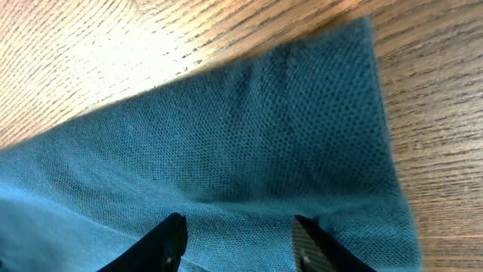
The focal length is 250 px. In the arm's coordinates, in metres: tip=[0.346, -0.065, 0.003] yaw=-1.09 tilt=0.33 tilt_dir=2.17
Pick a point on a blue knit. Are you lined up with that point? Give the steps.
Blue knit: at (249, 146)
Where the gripper would land: (245, 210)
Gap right in the image ≈ 0.002 m
Gap up in the image ≈ 0.033 m
Image right, in the arm's axes = (cos(yaw), sin(yaw)) = (cos(-1.09), sin(-1.09)) = (0.462, -0.887)
Image up, in the arm's axes = (-sin(yaw), cos(yaw)) = (0.887, 0.462)
Move = gap right × image right + gap up × image up = 0.002 × (0.462, -0.887) + 0.033 × (0.887, 0.462) = (0.030, 0.013) m
Goal = tip + move = (0.346, -0.065) + (0.030, 0.013) = (0.376, -0.052) m
Length of the move = √(0.030² + 0.013²) = 0.033 m
Lined up (within 0.02 m)? 0.033 ≥ 0.02, so no
